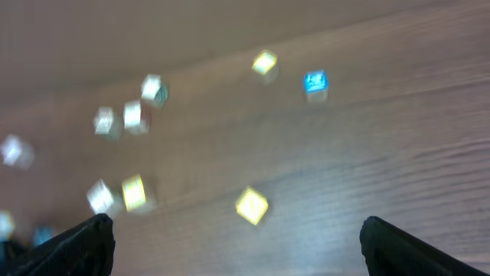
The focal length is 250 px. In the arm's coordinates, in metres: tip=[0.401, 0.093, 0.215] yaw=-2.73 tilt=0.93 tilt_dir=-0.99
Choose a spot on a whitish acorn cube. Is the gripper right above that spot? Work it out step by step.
Whitish acorn cube: at (250, 204)
Going straight down, the gripper lands at: (286, 255)
Offset right in the picture: about -0.036 m
Offset up in the picture: about 0.055 m
Picture right, in the arm's axes = (cos(yaw), sin(yaw)) = (cos(-2.73), sin(-2.73)) = (-0.916, -0.400)
Picture up, in the arm's axes = (-sin(yaw), cos(yaw)) = (0.400, -0.916)
Move = offset right * picture right + offset up * picture up = -0.036 * (-0.916, -0.400) + 0.055 * (0.400, -0.916) = (0.055, -0.036) m
Goal = tip + move = (0.401, 0.093) + (0.055, -0.036) = (0.456, 0.057) m
Length of the move = sqrt(0.055^2 + (-0.036)^2) = 0.066 m
Lined up (within 0.02 m)? 0.066 >= 0.02, so no
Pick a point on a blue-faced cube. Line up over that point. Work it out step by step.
Blue-faced cube: at (315, 80)
Going straight down, the gripper lands at: (286, 255)
Offset right in the picture: about 0.060 m
Offset up in the picture: about 0.223 m
Picture right, in the arm's axes = (cos(yaw), sin(yaw)) = (cos(-2.73), sin(-2.73)) = (-0.916, -0.400)
Picture up, in the arm's axes = (-sin(yaw), cos(yaw)) = (0.400, -0.916)
Move = offset right * picture right + offset up * picture up = 0.060 * (-0.916, -0.400) + 0.223 * (0.400, -0.916) = (0.034, -0.228) m
Goal = tip + move = (0.401, 0.093) + (0.034, -0.228) = (0.435, -0.135) m
Length of the move = sqrt(0.034^2 + (-0.228)^2) = 0.231 m
Lined up before moving (within 0.02 m)? 0.231 >= 0.02, so no
